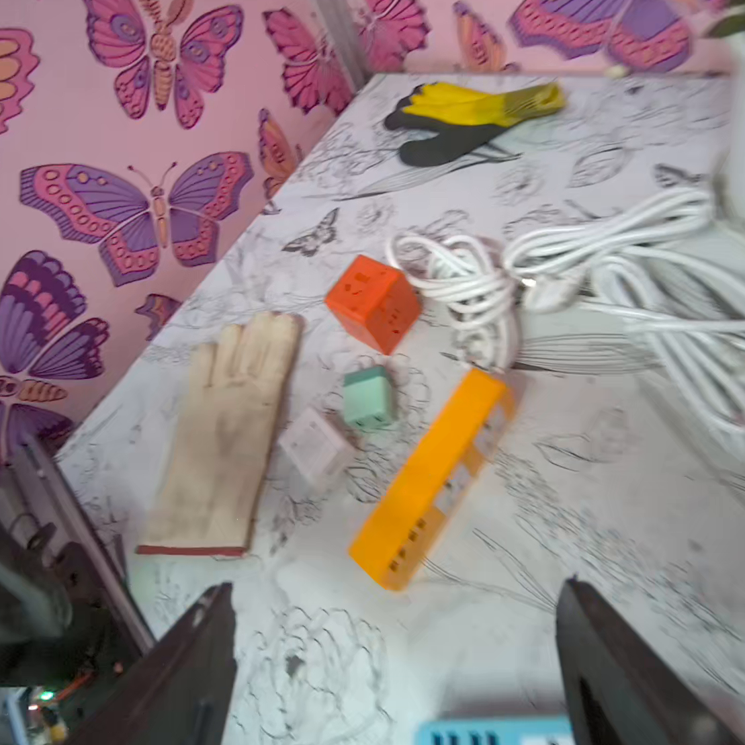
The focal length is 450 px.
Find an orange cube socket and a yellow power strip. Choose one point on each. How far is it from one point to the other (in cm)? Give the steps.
Orange cube socket: pixel (374, 301), depth ≈ 41.0 cm
Yellow power strip: pixel (432, 477), depth ≈ 31.7 cm
Offset in the image plane ≈ 13.3 cm
Depth offset = 41.0 − 31.7 = 9.3 cm
Total distance = √(offset in the image plane² + depth offset²) = √(13.3² + 9.3²) = 16.2 cm
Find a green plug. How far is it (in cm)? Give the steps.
Pixel: (369, 396)
Edges: (342, 400), (396, 397)
Size in pixels = √((396 − 342)² + (400 − 397)²) = 54 px
Physical size ≈ 4.9 cm
Distance = focal length × physical size / size in pixels = 450 × 4.9 / 54 = 40.8 cm
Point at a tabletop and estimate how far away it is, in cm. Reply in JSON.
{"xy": [635, 586], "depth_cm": 28.3}
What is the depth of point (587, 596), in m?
0.088
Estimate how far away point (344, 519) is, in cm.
38.2
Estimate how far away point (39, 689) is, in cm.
37.7
